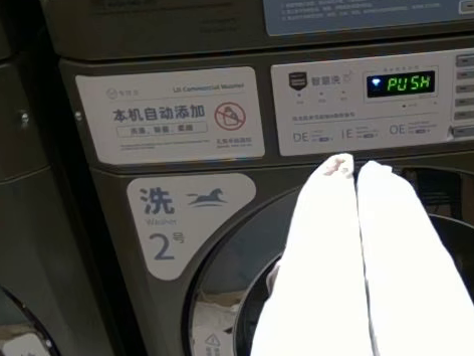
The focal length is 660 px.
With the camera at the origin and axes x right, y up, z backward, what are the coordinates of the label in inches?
(-5.4, 4.6, -27.9)
